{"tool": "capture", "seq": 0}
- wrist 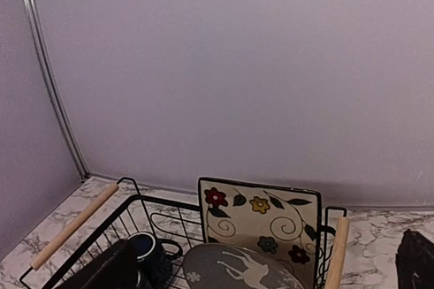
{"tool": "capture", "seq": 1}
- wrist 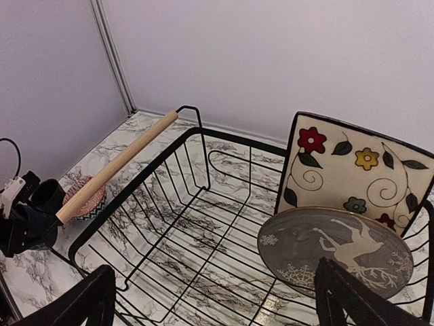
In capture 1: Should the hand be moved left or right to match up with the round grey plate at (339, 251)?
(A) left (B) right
B
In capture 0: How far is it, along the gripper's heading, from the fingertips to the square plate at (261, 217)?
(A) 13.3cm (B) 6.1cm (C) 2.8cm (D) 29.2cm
D
